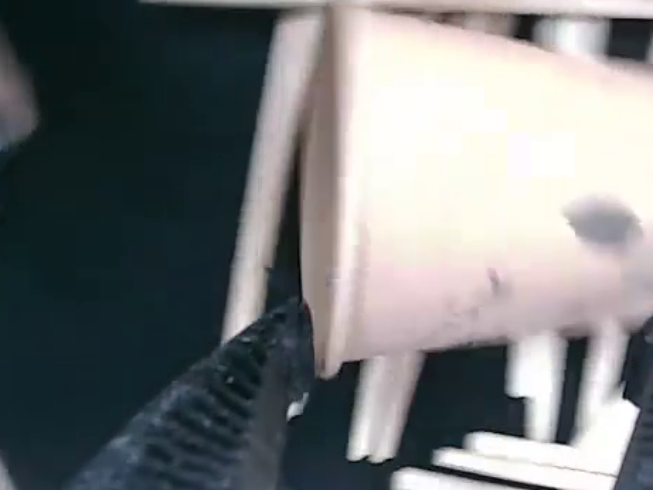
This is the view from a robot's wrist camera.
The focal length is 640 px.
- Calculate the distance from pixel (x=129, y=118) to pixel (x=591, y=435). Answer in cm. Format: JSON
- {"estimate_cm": 15.6}
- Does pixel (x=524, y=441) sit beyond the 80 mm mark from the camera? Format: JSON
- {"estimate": true}
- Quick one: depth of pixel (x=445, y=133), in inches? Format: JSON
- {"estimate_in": 4.6}
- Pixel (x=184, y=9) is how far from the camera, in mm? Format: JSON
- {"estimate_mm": 174}
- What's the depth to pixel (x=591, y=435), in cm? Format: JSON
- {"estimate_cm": 18.1}
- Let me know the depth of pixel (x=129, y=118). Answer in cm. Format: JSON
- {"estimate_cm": 17.8}
